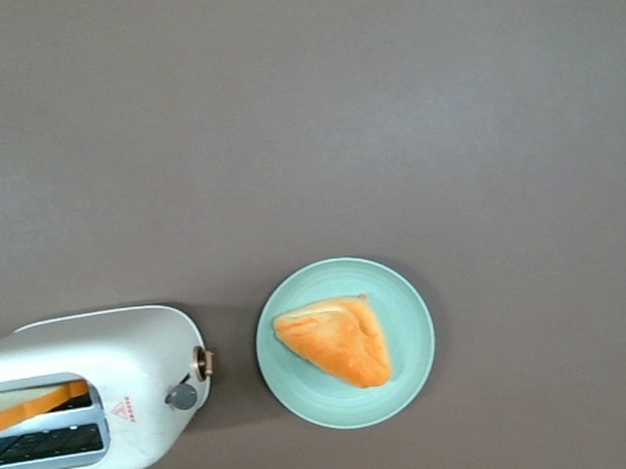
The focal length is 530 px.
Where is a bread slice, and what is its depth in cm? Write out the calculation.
Pixel: (335, 333)
Opposite edges: (318, 301), (345, 382)
Span in the image = √((345 − 318)² + (382 − 301)²) = 85 px
Real span ≈ 9.5 cm
Depth = focal length × real span / span in the image = 530 × 9.5 / 85 = 59.2 cm
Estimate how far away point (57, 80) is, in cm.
56.5
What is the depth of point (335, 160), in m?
0.583
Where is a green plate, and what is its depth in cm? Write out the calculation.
Pixel: (319, 398)
Opposite edges: (256, 343), (434, 343)
Span in the image = 434 − 256 = 178 px
Real span ≈ 20.1 cm
Depth = focal length × real span / span in the image = 530 × 20.1 / 178 = 59.8 cm
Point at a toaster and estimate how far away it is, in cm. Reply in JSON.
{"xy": [142, 359], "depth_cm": 46.9}
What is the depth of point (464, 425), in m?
0.642
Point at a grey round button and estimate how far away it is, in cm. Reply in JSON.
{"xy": [182, 398], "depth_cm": 47.5}
